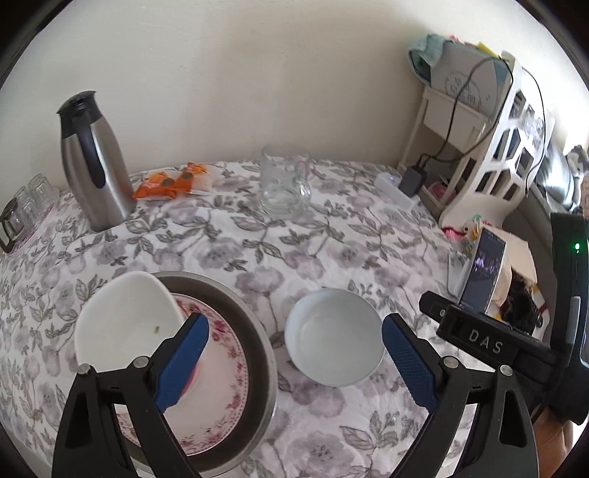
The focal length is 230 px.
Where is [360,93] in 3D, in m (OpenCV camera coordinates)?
(0.174, -0.415, 0.460)

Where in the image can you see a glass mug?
(284, 188)

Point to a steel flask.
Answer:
[96, 162]

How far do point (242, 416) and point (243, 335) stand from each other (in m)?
0.08

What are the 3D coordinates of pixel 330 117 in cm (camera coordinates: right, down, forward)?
(9.5, -35.4, 50.8)

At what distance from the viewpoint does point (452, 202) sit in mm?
407

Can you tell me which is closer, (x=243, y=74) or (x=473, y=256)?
(x=473, y=256)

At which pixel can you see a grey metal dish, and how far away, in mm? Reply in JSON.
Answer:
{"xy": [258, 331], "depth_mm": 214}

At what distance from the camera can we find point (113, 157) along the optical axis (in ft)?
0.93

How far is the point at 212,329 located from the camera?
0.23m

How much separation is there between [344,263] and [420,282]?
0.14 metres

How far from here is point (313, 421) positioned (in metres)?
0.21

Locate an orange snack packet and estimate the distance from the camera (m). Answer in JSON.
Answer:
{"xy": [169, 184], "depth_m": 0.388}

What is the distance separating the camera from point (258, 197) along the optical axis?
432 mm

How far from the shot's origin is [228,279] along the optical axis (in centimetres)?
31.3

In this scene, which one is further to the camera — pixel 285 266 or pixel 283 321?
pixel 285 266

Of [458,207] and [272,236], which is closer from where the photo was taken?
[272,236]

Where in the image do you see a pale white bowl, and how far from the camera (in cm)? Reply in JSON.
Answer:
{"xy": [333, 336], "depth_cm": 25.9}

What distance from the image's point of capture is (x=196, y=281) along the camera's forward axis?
0.24m

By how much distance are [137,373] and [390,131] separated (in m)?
0.73

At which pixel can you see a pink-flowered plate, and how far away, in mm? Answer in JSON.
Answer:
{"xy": [225, 371], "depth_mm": 205}

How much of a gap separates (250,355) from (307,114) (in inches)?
21.34

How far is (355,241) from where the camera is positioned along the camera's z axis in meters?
0.39
